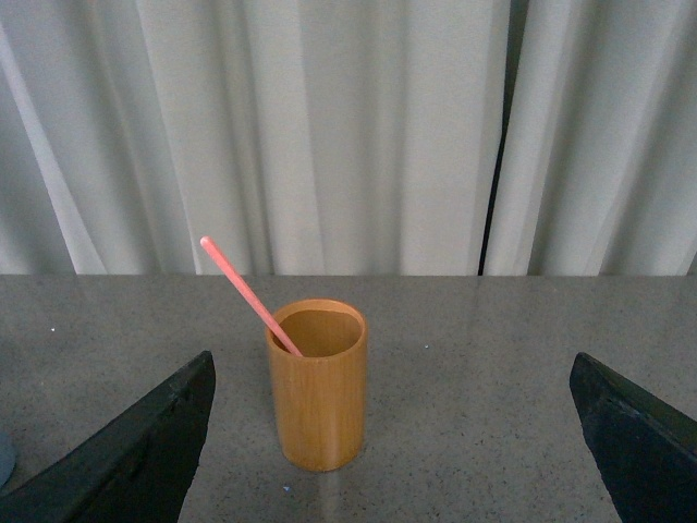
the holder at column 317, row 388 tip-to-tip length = 15 centimetres.
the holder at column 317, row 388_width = 8 centimetres.
